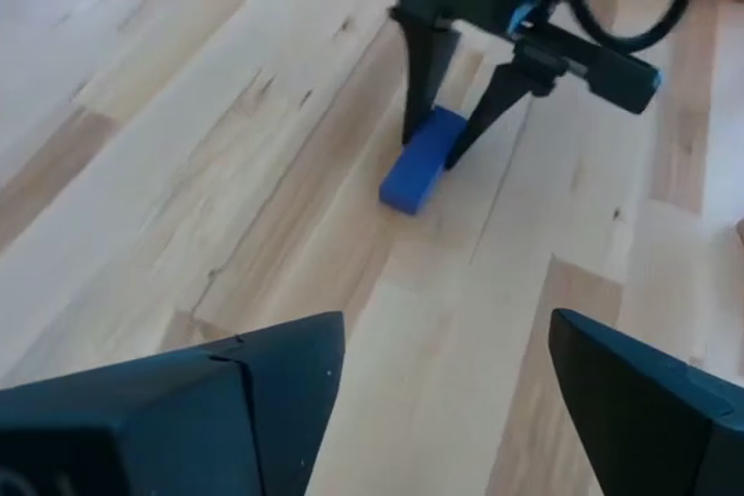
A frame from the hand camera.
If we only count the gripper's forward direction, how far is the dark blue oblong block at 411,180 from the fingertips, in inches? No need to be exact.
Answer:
6 inches.
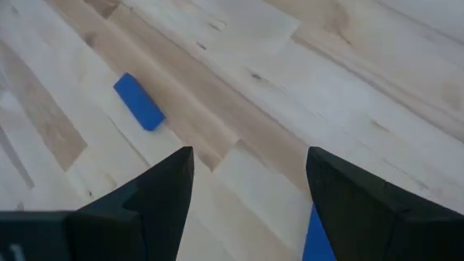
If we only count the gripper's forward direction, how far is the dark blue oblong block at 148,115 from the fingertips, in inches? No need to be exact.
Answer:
7 inches.
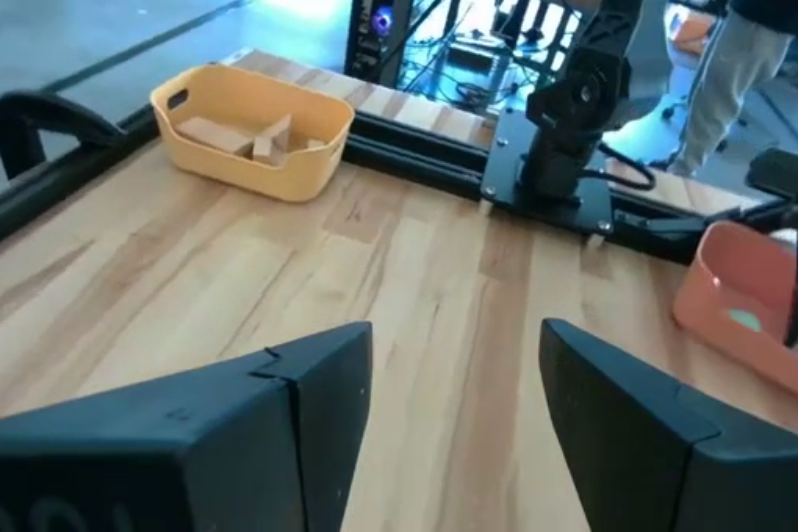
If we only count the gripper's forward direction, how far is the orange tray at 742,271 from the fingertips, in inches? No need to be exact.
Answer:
12 inches.
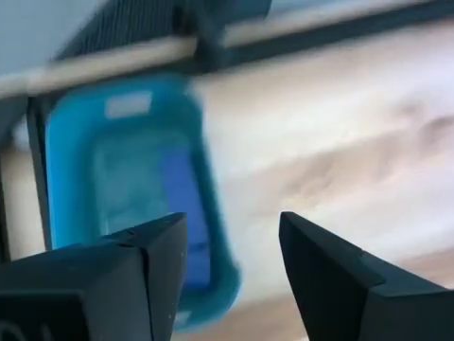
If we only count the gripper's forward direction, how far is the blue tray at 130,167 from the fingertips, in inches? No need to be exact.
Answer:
5 inches.
